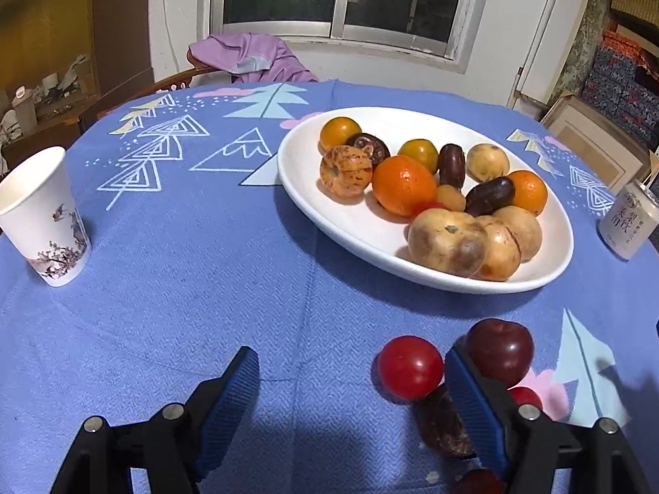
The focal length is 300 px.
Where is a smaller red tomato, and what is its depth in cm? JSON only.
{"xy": [410, 366], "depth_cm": 12.7}
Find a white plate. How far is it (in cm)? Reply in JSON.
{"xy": [359, 226], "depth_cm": 20.7}
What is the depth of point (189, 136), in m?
0.282
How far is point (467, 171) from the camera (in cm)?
28.9
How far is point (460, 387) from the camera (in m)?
0.090
